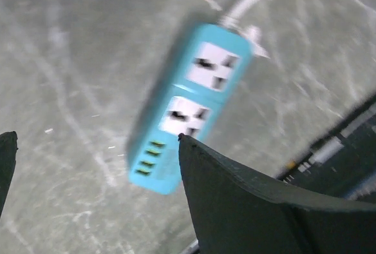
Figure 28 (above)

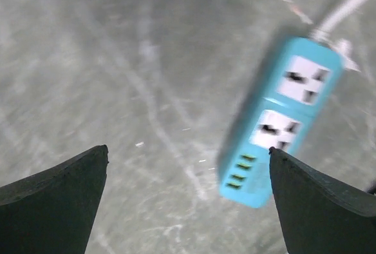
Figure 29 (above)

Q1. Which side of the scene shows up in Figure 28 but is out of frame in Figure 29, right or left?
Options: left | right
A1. right

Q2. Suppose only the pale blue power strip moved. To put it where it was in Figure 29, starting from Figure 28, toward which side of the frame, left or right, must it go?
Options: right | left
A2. right

